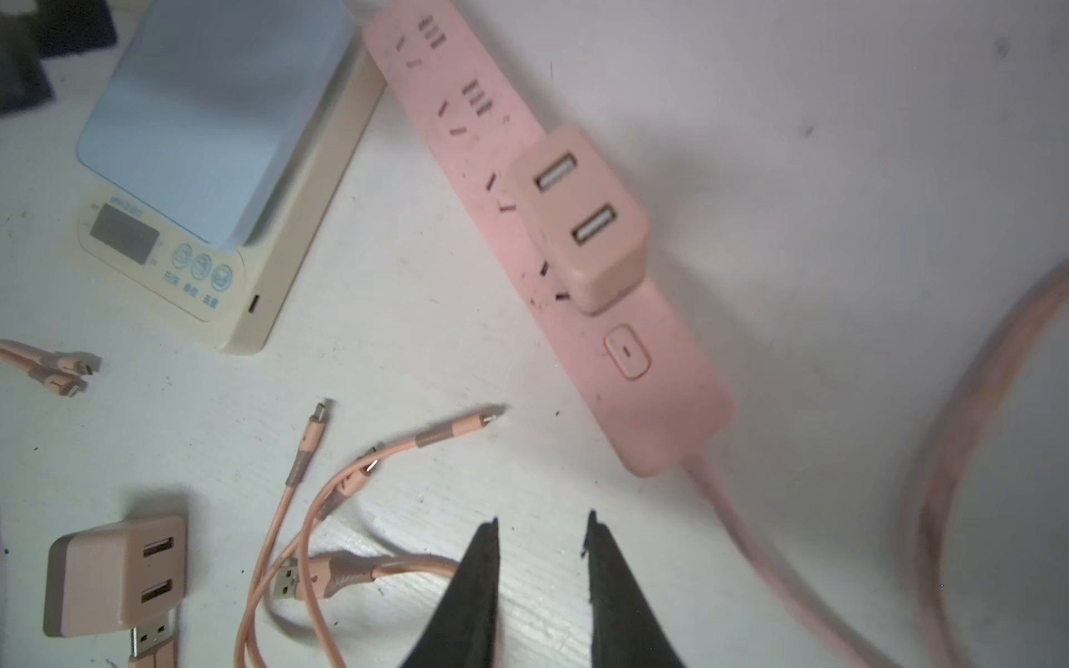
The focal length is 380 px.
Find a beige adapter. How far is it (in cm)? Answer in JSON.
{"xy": [584, 216], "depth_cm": 9.9}
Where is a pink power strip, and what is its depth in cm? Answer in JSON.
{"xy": [640, 369], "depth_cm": 13.3}
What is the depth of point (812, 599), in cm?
13.8
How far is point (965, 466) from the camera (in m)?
0.14
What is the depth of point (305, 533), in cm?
16.1
